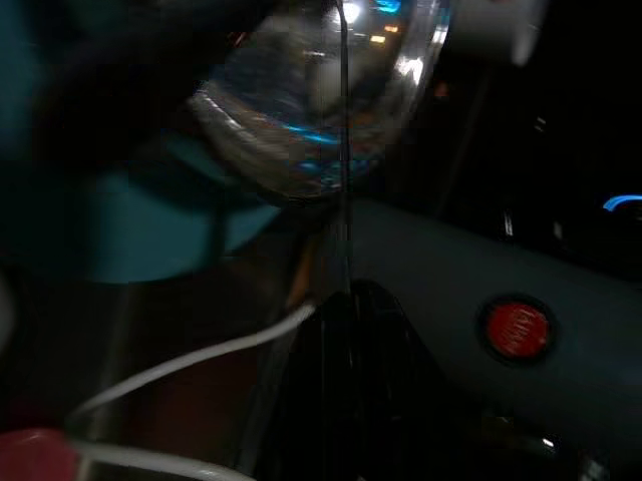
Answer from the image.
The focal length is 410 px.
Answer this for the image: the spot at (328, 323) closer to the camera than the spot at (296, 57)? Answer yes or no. yes
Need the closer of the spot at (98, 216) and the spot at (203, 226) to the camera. The closer one is the spot at (98, 216).
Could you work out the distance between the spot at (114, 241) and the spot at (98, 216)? Roughly 0.4 inches in a straight line.
